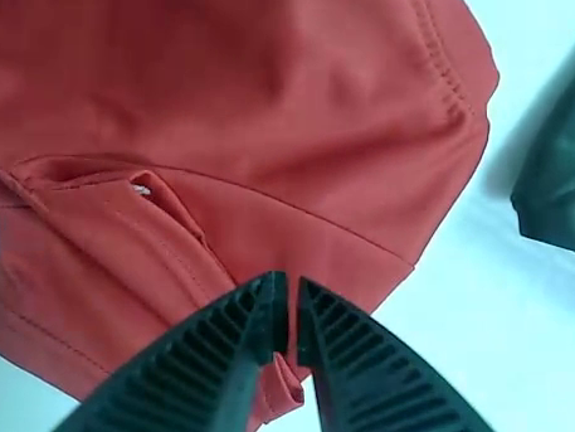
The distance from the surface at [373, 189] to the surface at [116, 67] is 9.6 cm.
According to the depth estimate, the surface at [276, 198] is 19.2 cm from the camera.
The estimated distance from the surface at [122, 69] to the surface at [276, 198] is 6.7 cm.
